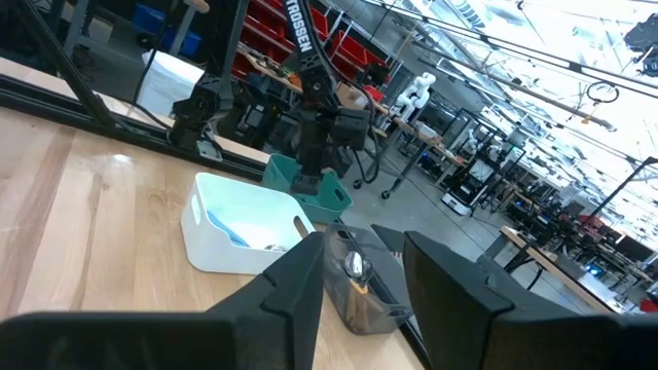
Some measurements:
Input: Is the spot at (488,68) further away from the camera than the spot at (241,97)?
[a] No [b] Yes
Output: b
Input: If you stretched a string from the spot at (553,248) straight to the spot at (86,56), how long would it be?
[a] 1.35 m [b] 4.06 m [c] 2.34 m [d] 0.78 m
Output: b
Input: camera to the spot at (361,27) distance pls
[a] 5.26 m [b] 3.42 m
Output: a
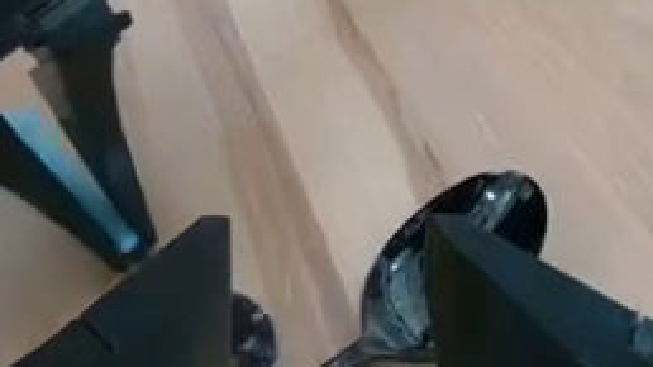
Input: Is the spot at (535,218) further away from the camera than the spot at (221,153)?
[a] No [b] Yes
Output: a
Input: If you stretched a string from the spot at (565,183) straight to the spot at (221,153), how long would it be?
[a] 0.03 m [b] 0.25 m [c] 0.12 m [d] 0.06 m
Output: c
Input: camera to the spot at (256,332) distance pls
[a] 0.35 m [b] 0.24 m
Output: b
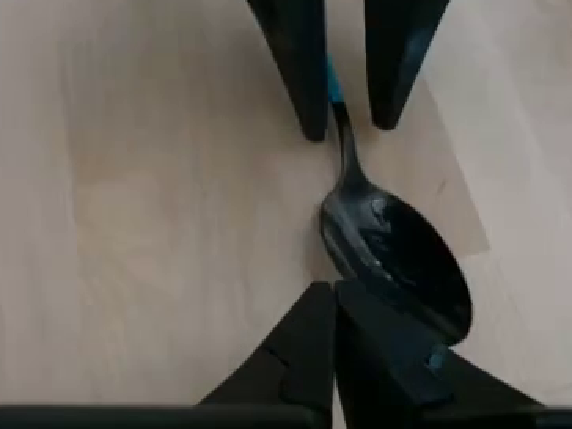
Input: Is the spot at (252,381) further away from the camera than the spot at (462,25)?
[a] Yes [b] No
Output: b
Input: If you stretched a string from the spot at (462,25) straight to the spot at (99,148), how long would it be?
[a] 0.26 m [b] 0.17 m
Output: b
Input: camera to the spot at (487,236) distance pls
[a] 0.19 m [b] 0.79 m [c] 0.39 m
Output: a
